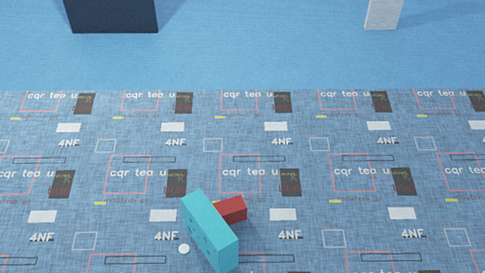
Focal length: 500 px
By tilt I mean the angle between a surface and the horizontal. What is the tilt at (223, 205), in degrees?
0°

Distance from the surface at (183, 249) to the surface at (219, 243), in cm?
13.8 centimetres

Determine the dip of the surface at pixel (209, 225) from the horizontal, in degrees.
0°

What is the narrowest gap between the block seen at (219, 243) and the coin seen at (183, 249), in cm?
1.6 centimetres

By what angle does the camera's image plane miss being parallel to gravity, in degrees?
49°

